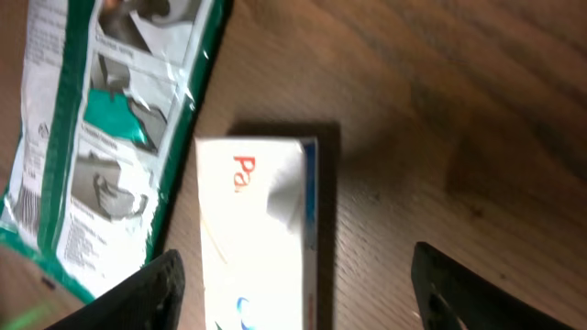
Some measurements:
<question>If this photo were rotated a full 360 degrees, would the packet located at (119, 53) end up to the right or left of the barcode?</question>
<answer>Right</answer>
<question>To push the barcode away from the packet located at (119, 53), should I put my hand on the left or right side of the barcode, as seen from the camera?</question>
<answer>Right</answer>
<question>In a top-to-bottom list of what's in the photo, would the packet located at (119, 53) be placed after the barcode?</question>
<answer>No</answer>
